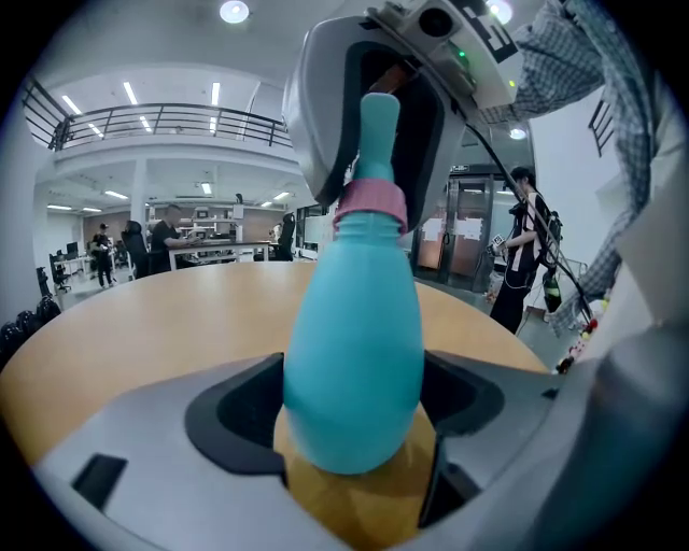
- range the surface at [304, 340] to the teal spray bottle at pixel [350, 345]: 2 cm.
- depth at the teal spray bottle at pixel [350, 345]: 6 cm.
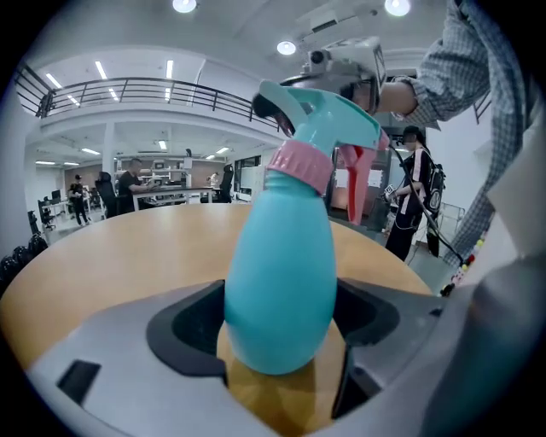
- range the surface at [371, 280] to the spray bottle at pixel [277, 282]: 21 cm.
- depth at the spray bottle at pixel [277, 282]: 5 cm.
